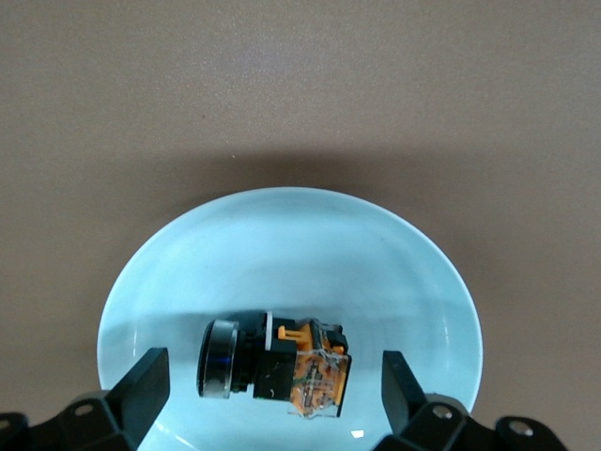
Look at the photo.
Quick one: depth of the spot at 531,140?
It's 0.165 meters away.
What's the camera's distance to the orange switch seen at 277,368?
The depth is 0.157 meters.
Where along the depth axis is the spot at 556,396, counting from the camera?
It's roughly 0.200 meters from the lens.
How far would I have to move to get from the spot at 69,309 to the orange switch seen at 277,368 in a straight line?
That's roughly 0.113 meters.
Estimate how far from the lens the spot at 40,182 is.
It's roughly 0.168 meters from the lens.
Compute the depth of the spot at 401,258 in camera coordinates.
0.170 meters, roughly.
